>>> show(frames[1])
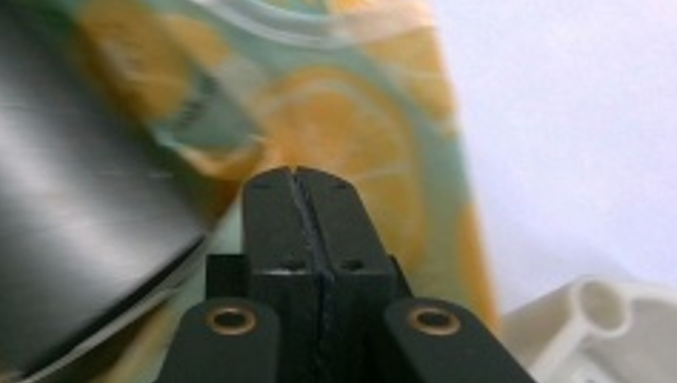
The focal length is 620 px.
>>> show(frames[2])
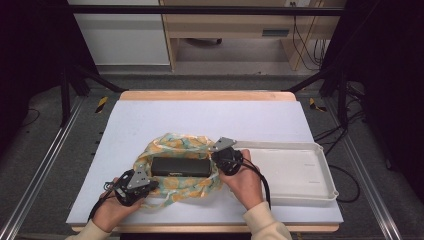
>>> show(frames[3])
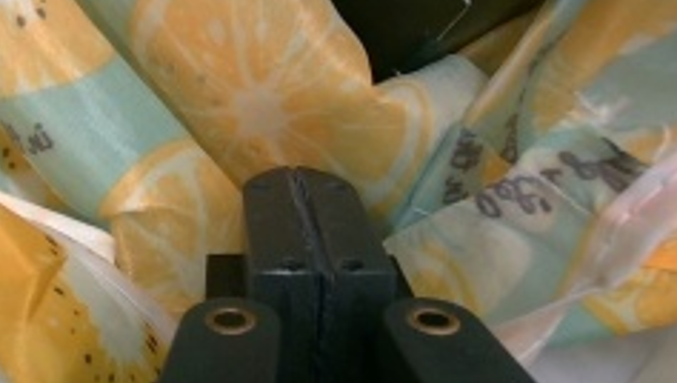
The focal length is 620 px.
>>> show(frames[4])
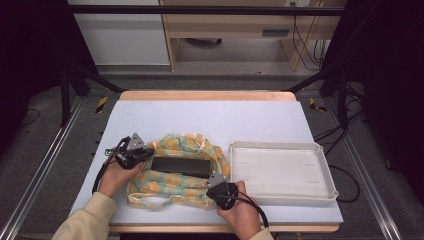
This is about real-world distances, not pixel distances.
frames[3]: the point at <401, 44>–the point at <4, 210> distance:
7.2cm
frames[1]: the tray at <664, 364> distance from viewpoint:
18.9cm
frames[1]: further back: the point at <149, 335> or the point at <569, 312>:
the point at <569, 312>
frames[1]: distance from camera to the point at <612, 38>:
27.4cm
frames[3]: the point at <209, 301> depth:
7.3cm
